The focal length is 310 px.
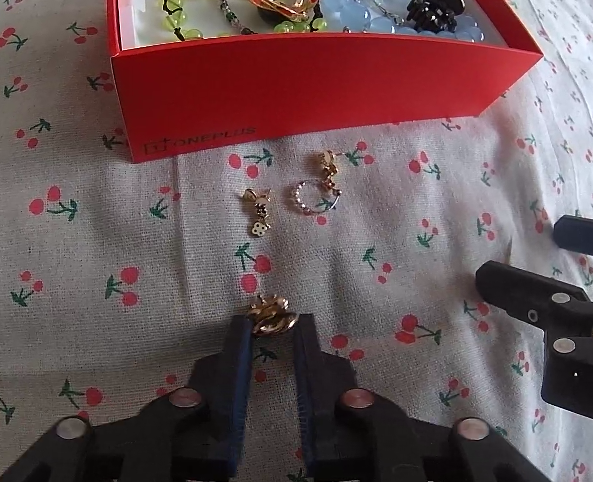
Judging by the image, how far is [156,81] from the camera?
89 mm

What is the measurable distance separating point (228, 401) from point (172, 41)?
10.4cm

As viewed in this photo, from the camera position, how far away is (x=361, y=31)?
0.121m

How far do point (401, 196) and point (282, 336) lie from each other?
0.077 metres

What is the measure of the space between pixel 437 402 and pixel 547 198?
0.435ft

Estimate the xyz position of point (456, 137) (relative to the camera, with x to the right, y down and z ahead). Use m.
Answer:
(0.082, -0.051, 0.170)

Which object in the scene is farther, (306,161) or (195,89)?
(306,161)

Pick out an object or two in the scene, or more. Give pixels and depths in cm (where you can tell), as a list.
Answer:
- red box [307, 97]: 12.2 cm
- gold flower drop [258, 210]: 13.3 cm
- gold knot earring [271, 319]: 12.2 cm
- beaded hoop [318, 198]
- black clip [436, 8]: 13.2 cm

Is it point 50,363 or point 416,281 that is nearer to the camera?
point 50,363

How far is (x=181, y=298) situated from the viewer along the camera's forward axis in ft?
0.384

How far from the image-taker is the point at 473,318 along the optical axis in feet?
0.461

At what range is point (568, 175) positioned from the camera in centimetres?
18.6

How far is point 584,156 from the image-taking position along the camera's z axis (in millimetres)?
198

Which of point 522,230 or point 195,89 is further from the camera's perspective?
point 522,230

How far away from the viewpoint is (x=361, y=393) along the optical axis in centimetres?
8.2

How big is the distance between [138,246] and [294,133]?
75 millimetres

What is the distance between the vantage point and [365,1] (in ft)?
0.433

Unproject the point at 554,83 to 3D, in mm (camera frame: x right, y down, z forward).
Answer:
(197, -114, 210)
